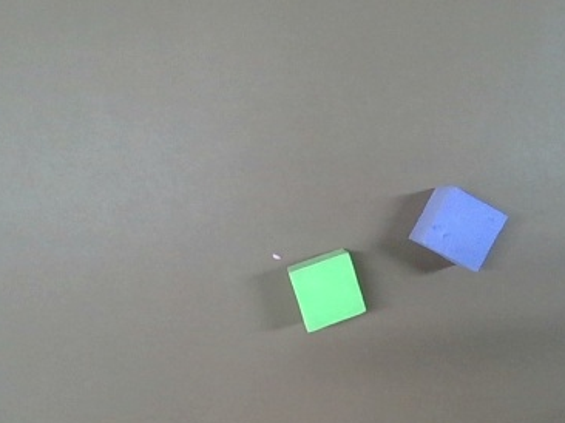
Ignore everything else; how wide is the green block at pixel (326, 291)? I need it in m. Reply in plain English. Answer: The width of the green block at pixel (326, 291) is 0.06 metres.
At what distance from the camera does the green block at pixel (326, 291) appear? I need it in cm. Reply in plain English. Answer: In camera coordinates, the green block at pixel (326, 291) has a depth of 56 centimetres.
